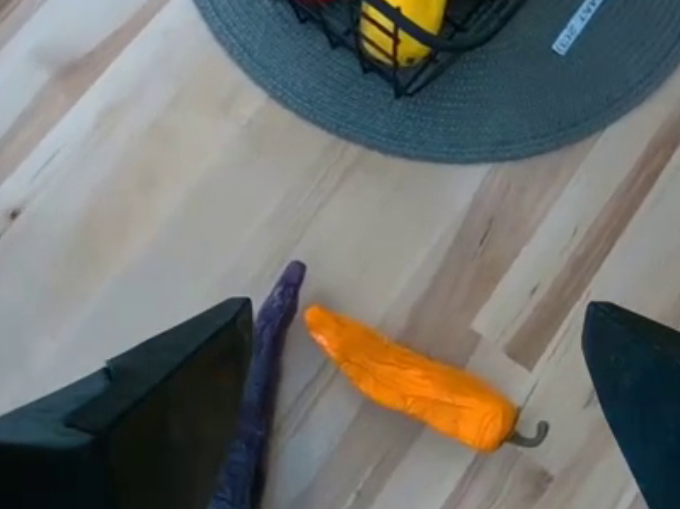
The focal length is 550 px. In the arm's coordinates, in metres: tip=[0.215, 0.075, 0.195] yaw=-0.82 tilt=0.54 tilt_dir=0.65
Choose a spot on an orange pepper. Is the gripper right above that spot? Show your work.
Orange pepper: at (411, 378)
Where the gripper would land: (379, 333)
Error right in the image ~ 0.016 m
Error up in the image ~ -0.023 m
Image right, in the arm's axes = (cos(yaw), sin(yaw)) = (cos(-0.82), sin(-0.82)) = (0.682, -0.731)
Image up, in the arm's axes = (-sin(yaw), cos(yaw)) = (0.731, 0.682)
Move = error right * image right + error up * image up = 0.016 * (0.682, -0.731) + (-0.023) * (0.731, 0.682) = (-0.006, -0.027) m
Target = tip + move = (0.215, 0.075) + (-0.006, -0.027) = (0.209, 0.048) m
Distance to move = sqrt((-0.006)**2 + (-0.027)**2) = 0.028 m
Lined up (within 0.02 m)? 0.028 >= 0.02, so no
